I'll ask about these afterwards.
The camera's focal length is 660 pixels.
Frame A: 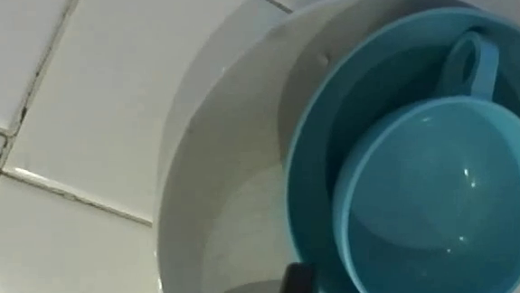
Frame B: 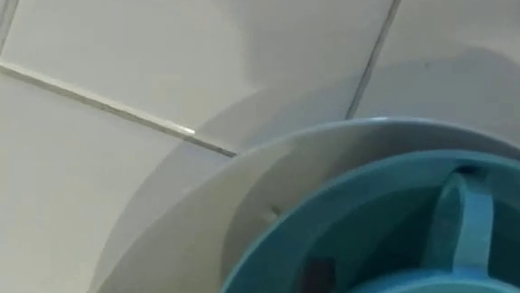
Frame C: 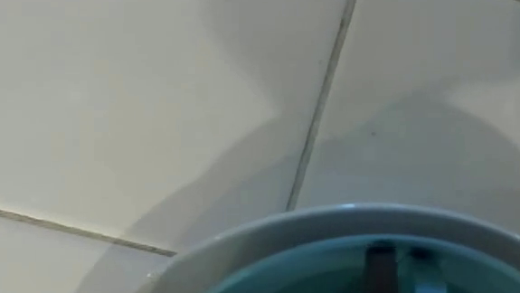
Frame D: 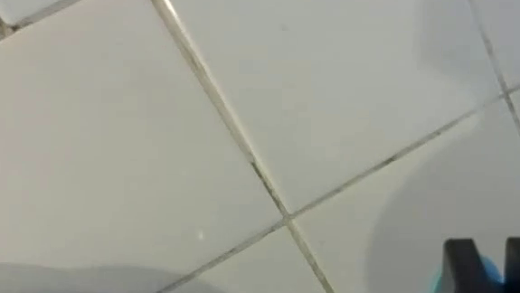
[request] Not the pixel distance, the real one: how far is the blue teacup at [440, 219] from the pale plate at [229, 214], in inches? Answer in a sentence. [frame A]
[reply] The pale plate at [229, 214] lies at a distance from the blue teacup at [440, 219] of about 4.0 in.
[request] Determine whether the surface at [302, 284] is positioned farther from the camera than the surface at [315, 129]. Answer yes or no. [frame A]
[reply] no
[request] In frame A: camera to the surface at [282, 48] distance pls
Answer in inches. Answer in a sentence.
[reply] Looking through the camera, the surface at [282, 48] is about 11.0 in away.
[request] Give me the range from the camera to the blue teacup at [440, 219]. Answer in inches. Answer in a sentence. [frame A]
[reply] From where the picture was taken, the blue teacup at [440, 219] is about 12.2 in away.
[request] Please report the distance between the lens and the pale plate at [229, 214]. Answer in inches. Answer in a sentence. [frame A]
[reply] The range from the camera to the pale plate at [229, 214] is 11.8 in.
